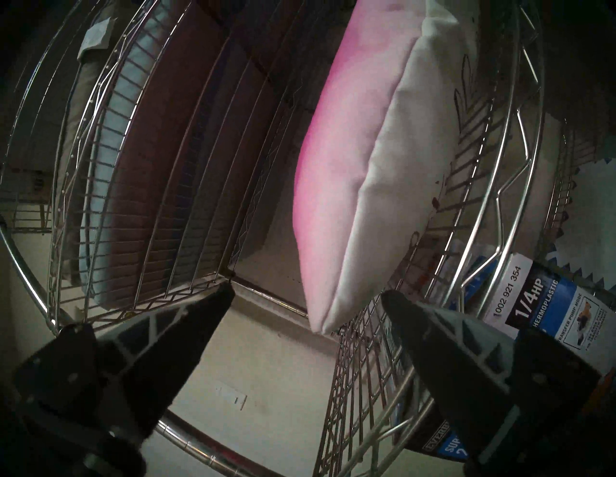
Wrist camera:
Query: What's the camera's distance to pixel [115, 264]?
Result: about 11.9 in
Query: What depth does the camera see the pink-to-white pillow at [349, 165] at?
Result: about 6.2 in
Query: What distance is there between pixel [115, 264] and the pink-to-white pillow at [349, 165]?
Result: about 13.6 in
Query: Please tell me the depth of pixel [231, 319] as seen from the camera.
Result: about 29.9 in
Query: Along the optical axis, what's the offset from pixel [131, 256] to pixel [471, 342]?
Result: about -10.2 in
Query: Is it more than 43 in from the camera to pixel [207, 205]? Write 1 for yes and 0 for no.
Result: 0
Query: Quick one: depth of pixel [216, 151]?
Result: about 16.9 in
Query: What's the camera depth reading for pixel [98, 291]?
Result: about 11.2 in
